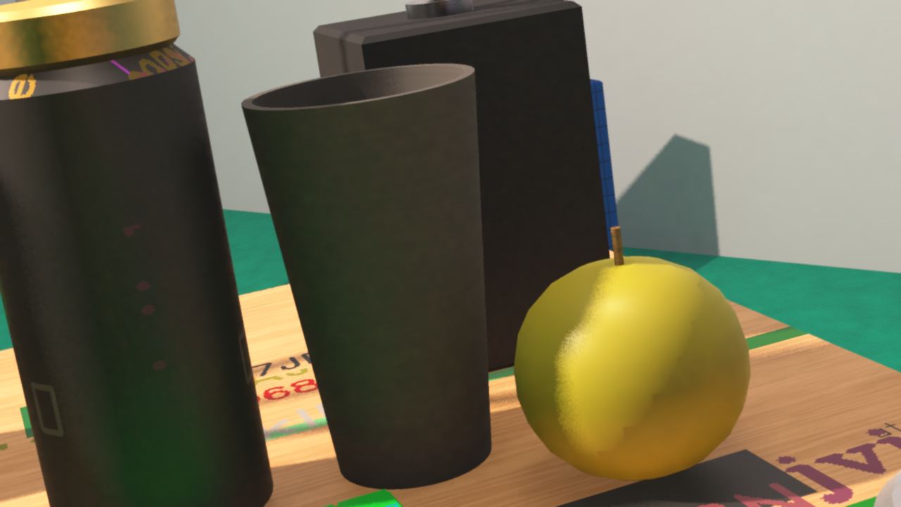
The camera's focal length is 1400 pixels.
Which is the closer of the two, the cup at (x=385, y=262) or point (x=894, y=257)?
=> cup at (x=385, y=262)
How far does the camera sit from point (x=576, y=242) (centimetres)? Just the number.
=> 47.5
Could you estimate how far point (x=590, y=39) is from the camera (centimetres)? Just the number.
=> 318.6
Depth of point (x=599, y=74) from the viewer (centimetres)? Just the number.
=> 319.8
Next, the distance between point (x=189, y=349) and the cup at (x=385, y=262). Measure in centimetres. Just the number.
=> 5.6
